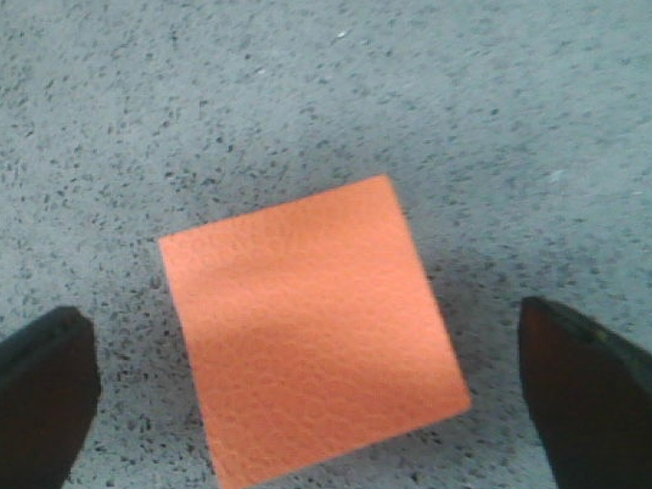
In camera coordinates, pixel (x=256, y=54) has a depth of 0.222 meters.
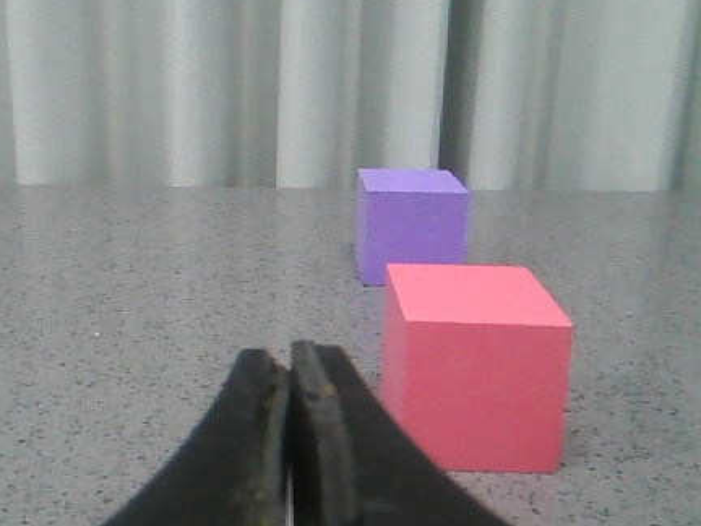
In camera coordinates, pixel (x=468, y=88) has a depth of 0.703 meters.
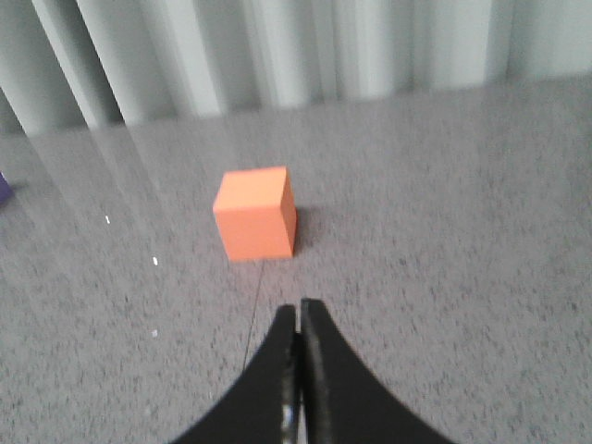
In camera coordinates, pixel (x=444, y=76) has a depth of 0.668 meters.
